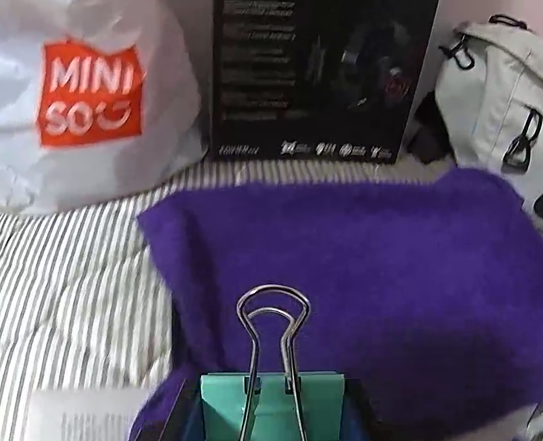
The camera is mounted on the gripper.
The depth of the spot at pixel x=318, y=4 is 32 centimeters.
Seen from the camera, the spot at pixel x=424, y=204 lies at a depth of 36 centimeters.
The front-to-back separation from the spot at pixel x=68, y=397 back to the spot at pixel x=155, y=14 is 4 centimeters.
Given the spot at pixel x=10, y=145 and the spot at pixel x=15, y=52, the farther one from the lens is the spot at pixel x=10, y=145.
The spot at pixel x=338, y=366 sits 24 centimeters from the camera.
The 3D distance between the spot at pixel x=424, y=204 and the spot at pixel x=338, y=366 comes to 19 centimeters.
The actual distance between the spot at pixel x=68, y=397 and the spot at pixel x=155, y=14 is close to 27 centimeters.
